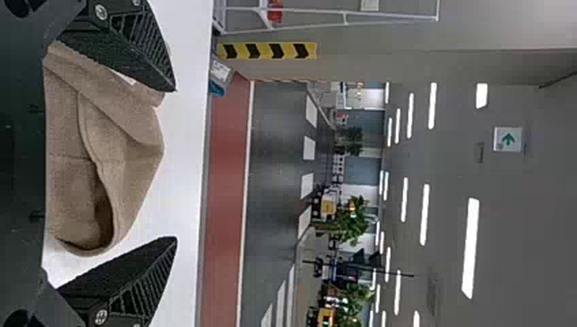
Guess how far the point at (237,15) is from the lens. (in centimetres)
227.2 cm.

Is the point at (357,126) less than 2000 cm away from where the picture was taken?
Yes.

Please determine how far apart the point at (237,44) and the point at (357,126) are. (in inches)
331.7 in.

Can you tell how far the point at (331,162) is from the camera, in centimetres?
1042.5 cm.

